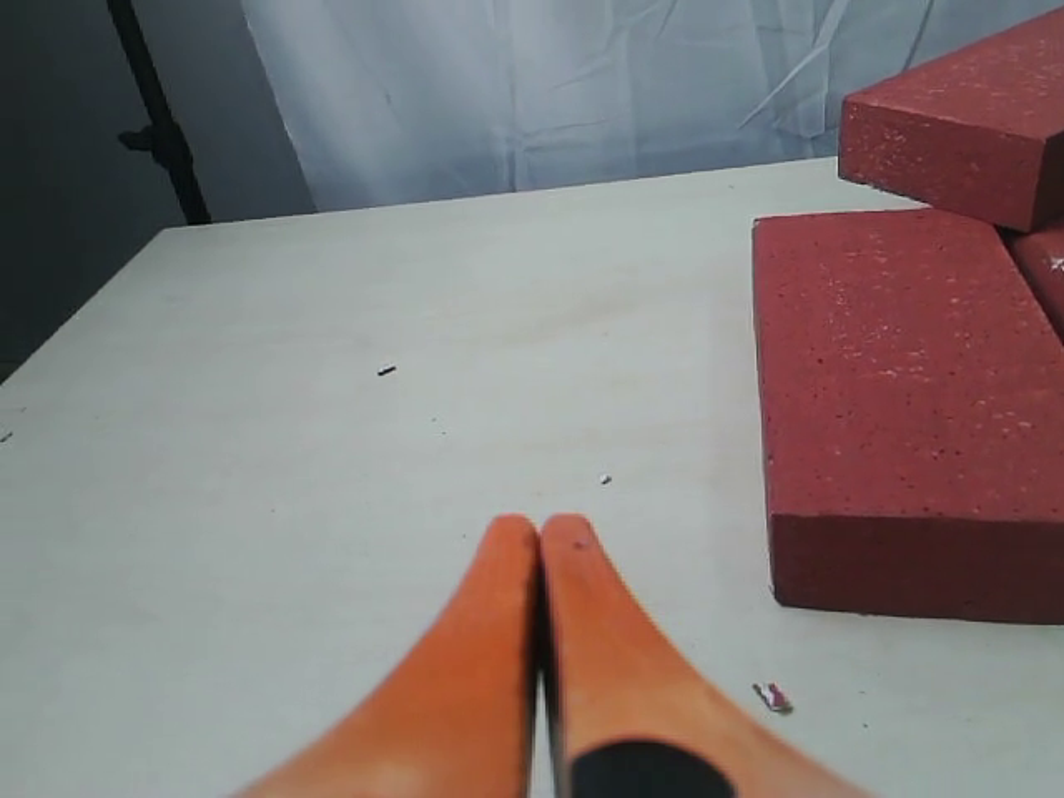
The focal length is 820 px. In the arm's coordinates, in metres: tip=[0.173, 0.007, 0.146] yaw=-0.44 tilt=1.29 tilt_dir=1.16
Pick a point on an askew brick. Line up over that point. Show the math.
Askew brick: pixel (905, 418)
Spot straight below the gripper: below the image
Gap right in the image ~ 0.133 m
Gap up in the image ~ 0.165 m
Image right, in the arm's axes = (cos(yaw), sin(yaw)) = (cos(-0.44), sin(-0.44)) = (0.905, -0.426)
Image up, in the arm's axes = (-sin(yaw), cos(yaw)) = (0.426, 0.905)
Move = gap right * image right + gap up * image up = 0.133 * (0.905, -0.426) + 0.165 * (0.426, 0.905) = (0.191, 0.093) m
Goal = tip + move = (0.173, 0.007) + (0.191, 0.093) = (0.364, 0.100) m
Length of the move = sqrt(0.191**2 + 0.093**2) = 0.212 m
Lined up before the move (within 0.02 m)? 0.212 >= 0.02, so no
